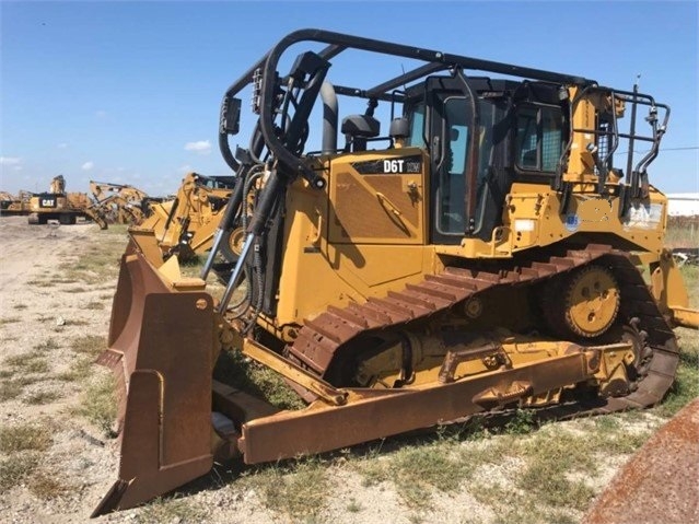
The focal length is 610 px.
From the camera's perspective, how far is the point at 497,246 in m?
5.15

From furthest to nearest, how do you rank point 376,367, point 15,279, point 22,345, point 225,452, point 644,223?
1. point 15,279
2. point 22,345
3. point 644,223
4. point 376,367
5. point 225,452

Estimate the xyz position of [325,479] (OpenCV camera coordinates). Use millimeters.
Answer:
(-155, 1406, 3965)

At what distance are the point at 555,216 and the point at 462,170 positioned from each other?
86 cm

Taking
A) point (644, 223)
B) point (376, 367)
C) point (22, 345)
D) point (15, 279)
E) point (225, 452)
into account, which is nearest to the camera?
point (225, 452)

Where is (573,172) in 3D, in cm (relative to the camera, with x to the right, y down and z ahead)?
(201, -80, 550)

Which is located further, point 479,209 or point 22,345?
point 22,345

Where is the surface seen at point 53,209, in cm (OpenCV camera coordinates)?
(-1802, -319, 3731)

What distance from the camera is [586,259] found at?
508 centimetres

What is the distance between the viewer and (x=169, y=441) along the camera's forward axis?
3615 millimetres

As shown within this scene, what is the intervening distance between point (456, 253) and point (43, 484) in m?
3.42

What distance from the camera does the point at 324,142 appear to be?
514 centimetres

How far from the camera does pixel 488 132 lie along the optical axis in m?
5.21

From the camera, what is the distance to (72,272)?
1372cm

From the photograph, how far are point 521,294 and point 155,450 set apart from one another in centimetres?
355

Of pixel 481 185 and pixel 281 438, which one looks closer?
pixel 281 438

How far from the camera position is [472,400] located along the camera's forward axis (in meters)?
4.66

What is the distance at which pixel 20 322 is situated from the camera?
8.32m

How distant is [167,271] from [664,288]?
5.04 metres

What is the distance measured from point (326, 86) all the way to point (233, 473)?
3072 millimetres

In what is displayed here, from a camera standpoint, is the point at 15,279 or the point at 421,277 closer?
the point at 421,277

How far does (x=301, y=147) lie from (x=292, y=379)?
1974 millimetres

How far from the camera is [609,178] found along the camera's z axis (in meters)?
5.74
